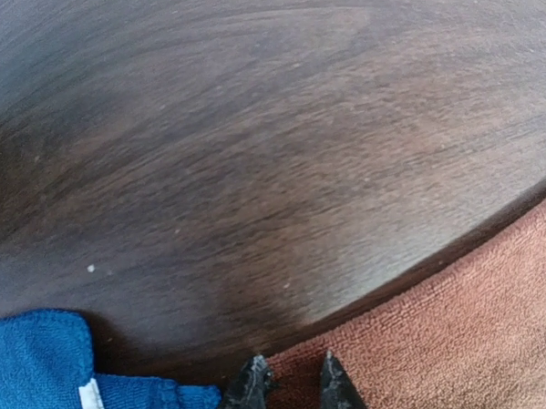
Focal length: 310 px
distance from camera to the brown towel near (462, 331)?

Looking through the camera, the brown towel near (462, 331) is about 9 centimetres away.

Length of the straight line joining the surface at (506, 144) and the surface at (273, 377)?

The vector from the surface at (506, 144) to the surface at (273, 377) has a length of 12 centimetres.

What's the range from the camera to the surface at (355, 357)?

From where the picture was taken, the surface at (355, 357) is about 9 centimetres away.

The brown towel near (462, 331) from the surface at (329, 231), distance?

The real-world distance between the brown towel near (462, 331) and the surface at (329, 231) is approximately 6 centimetres.

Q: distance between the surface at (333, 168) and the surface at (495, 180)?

The surface at (333, 168) and the surface at (495, 180) are 6 centimetres apart.

